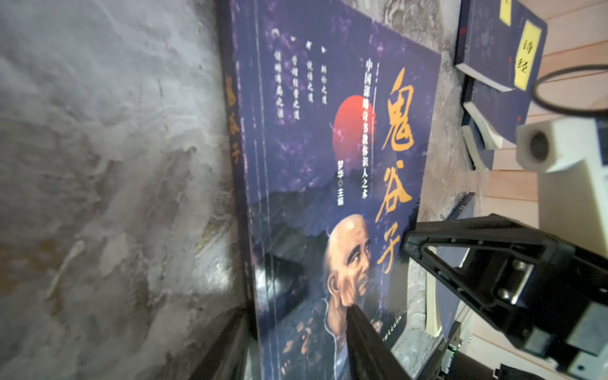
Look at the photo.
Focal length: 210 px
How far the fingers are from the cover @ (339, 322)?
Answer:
1.8in.
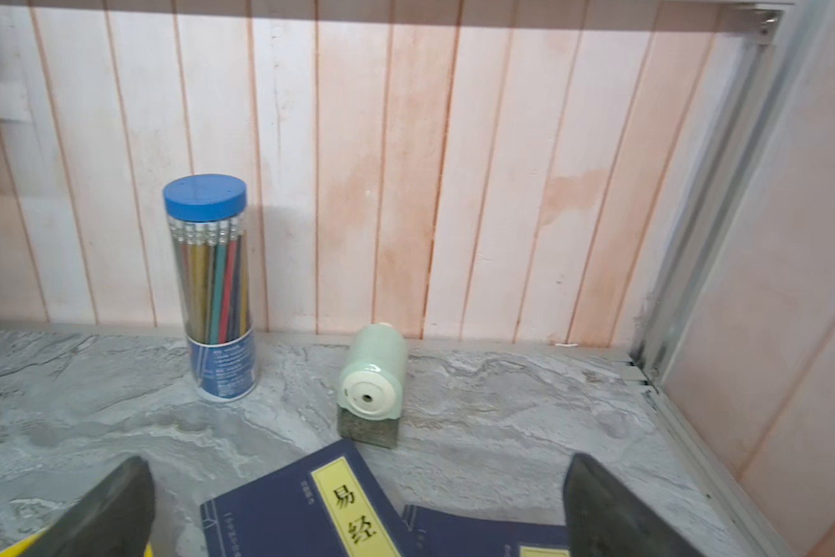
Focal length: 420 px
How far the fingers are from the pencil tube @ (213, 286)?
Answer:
12.0in.
